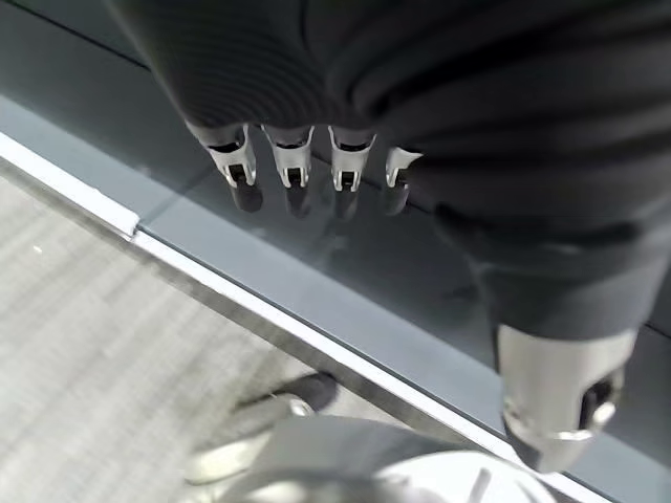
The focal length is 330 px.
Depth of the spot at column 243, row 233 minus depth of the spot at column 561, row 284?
About 47.1 cm further away.

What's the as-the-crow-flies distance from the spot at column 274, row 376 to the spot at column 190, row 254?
Approximately 25.4 cm.

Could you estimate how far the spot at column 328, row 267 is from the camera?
Close to 52.2 cm.

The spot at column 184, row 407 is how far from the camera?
It's roughly 54.5 cm from the lens.

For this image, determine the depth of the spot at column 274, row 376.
Roughly 58.3 cm.

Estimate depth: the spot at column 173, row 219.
Looks like 52.7 cm.

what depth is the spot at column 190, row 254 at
50.4 cm.

